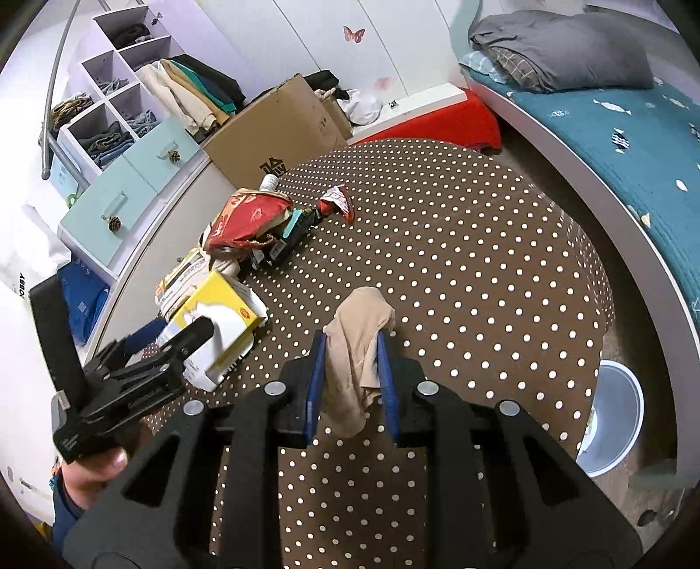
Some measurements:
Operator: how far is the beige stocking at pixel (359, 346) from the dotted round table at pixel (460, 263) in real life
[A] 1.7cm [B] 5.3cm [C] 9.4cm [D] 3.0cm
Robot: C
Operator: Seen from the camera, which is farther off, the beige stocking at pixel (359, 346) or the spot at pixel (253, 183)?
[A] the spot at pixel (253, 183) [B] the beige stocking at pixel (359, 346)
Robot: A
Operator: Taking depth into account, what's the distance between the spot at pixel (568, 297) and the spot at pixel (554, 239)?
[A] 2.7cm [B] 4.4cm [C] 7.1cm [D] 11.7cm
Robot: B
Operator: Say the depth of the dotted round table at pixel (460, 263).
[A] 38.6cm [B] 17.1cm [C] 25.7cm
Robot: B
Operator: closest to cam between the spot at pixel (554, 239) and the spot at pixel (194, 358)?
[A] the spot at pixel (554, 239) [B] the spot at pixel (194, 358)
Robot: A
